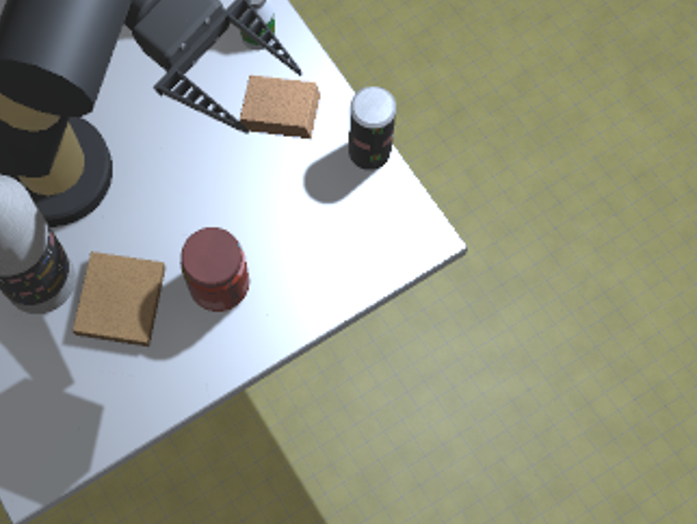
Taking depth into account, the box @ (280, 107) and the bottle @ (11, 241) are 0.32 m apart.
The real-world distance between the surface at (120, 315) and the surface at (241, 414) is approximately 0.80 m.
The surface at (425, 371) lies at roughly 2.21 m from the camera.
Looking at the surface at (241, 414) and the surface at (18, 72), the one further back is the surface at (241, 414).
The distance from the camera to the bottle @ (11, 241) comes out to 1.21 m.
